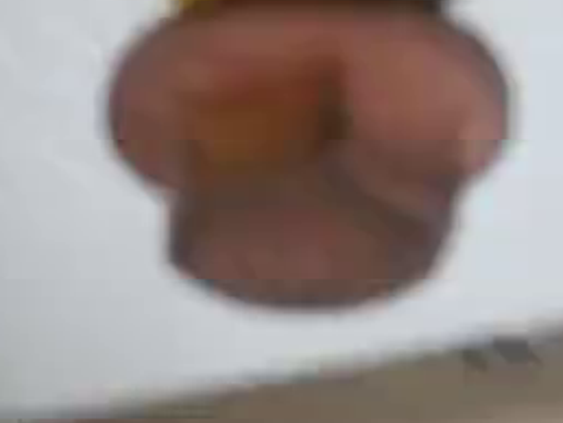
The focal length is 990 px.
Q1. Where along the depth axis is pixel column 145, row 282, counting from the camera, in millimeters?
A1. Approximately 264mm.

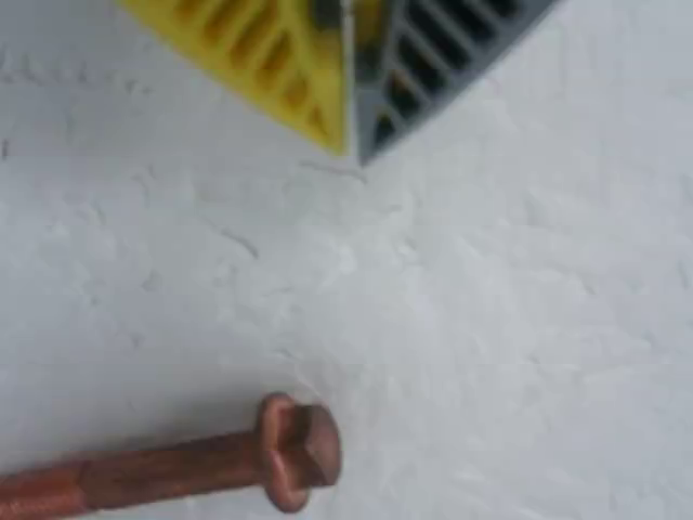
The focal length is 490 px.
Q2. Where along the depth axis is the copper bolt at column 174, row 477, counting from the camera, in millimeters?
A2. Approximately 135mm.

